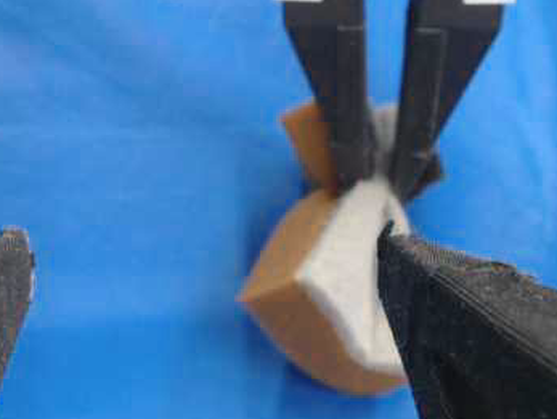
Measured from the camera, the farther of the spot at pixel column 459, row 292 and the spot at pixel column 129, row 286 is the spot at pixel column 129, row 286.
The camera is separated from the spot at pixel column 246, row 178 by 38 centimetres.
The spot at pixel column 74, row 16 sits 41 centimetres from the camera.
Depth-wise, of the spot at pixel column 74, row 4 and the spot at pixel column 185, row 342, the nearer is the spot at pixel column 185, row 342.
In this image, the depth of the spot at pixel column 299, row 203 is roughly 36 centimetres.
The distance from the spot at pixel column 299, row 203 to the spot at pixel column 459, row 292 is 23 centimetres.
